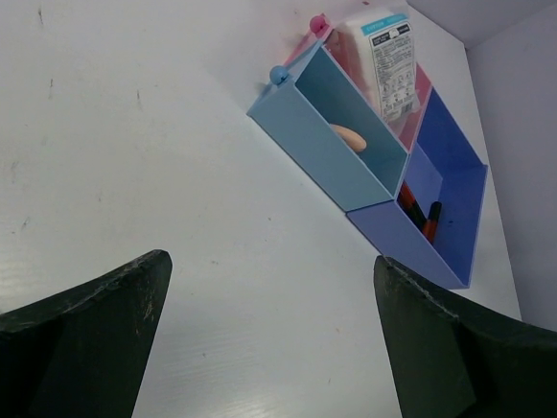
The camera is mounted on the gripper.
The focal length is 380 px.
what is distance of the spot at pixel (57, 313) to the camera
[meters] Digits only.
0.085
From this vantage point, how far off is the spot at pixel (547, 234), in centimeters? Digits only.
72.4
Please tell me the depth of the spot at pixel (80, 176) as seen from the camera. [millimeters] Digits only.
277
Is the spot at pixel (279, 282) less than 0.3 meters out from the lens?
No
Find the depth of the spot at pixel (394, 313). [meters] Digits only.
0.120
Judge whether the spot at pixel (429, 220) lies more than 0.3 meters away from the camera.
Yes
